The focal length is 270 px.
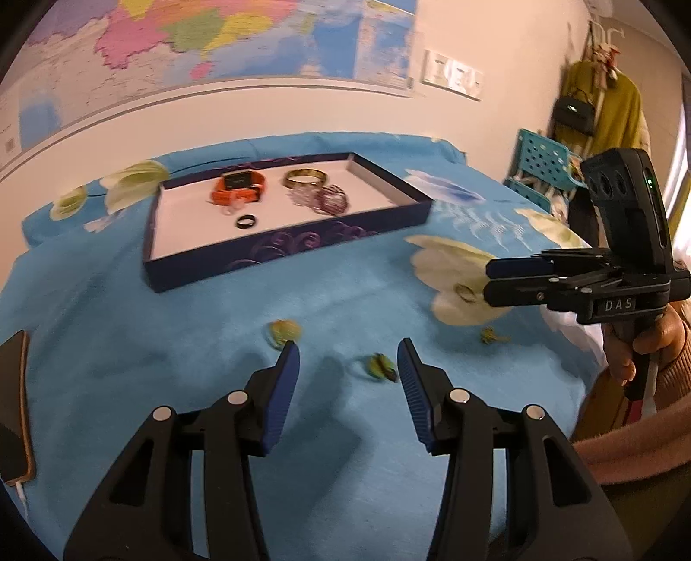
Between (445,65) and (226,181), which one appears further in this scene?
(445,65)

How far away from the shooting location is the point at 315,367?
154mm

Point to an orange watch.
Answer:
[240, 187]

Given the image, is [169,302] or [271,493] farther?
[169,302]

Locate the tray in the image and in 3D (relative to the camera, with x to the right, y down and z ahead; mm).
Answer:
(284, 250), at (-53, -24, 222)

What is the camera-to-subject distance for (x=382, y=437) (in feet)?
0.407

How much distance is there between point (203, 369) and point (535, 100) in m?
1.270

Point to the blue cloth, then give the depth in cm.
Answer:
(172,345), 14.6 cm

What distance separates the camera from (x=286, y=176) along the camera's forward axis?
35.0 cm

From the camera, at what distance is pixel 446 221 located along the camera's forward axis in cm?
31.9

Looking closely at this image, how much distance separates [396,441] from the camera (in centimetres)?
12.2

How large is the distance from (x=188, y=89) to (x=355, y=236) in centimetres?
35.2

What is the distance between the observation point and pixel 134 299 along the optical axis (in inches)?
6.53

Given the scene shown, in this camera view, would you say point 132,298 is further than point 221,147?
No

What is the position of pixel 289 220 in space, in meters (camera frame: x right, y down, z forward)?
(-0.061, -0.061, 0.272)

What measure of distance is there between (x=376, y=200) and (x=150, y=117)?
0.376m

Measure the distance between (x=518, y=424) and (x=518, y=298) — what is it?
0.104 m

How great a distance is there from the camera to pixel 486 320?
197 mm

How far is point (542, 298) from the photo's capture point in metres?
0.131

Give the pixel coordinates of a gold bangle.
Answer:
(305, 177)

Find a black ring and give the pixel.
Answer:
[247, 221]

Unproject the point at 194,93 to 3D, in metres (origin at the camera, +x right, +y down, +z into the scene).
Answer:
(-0.236, -0.284, 0.283)
